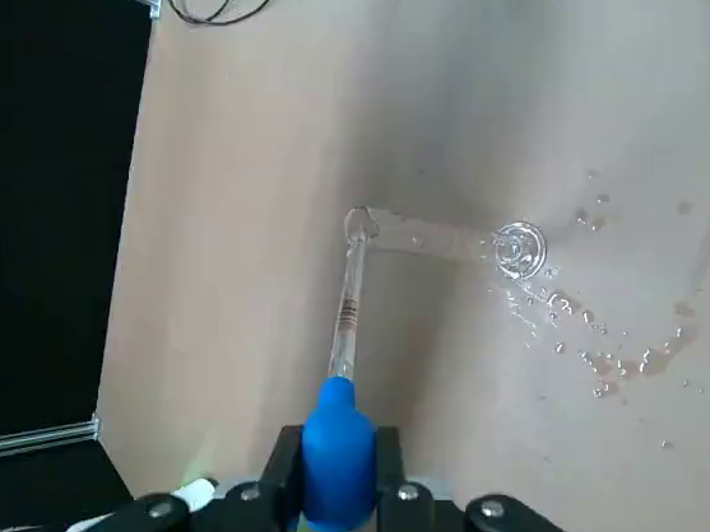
**Question:** Checking: how far is pixel [521, 66] from my camera right now?
**Answer:** ~52.4 cm.

**Question:** Is distance camera to pixel [315, 418] smaller than 21 cm? Write 1 for yes and 0 for no.
**Answer:** 1

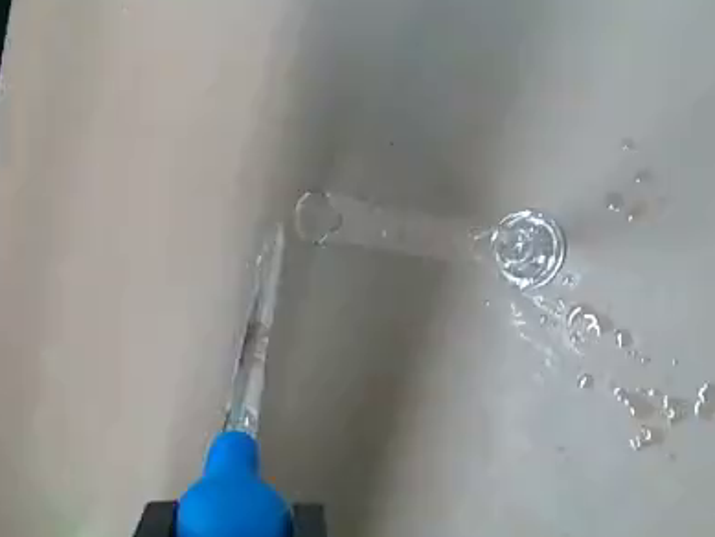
**Question:** Checking: how far is the graduated cylinder near [322, 221] from my camera right now?
**Answer:** ~38.1 cm.

**Question:** Is distance camera to pixel [67, 416] smaller than 200 cm? Write 1 for yes and 0 for no.
**Answer:** 1

